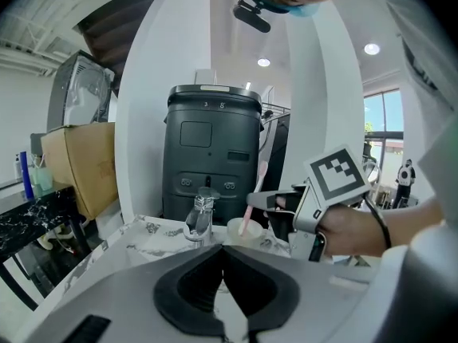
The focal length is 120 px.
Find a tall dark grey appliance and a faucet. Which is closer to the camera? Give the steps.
Tall dark grey appliance: pixel (211, 157), depth: about 59.3 cm
Faucet: pixel (200, 214), depth: about 21.3 cm
Depths: 21.3 < 59.3
Closer to the camera: faucet
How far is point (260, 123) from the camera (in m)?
0.633
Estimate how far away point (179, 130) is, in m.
0.564
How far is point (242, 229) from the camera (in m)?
0.236
